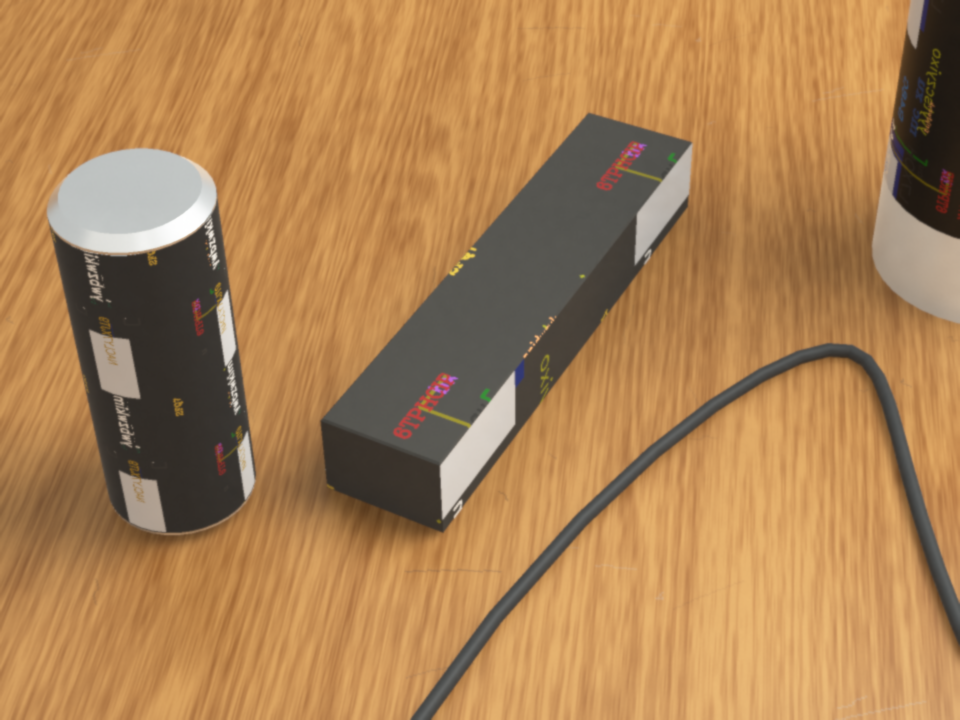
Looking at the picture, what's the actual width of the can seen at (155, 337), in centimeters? Approximately 5 centimetres
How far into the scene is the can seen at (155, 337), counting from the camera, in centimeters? Approximately 58 centimetres
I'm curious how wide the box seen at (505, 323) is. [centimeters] Approximately 6 centimetres
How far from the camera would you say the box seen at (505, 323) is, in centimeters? Approximately 67 centimetres
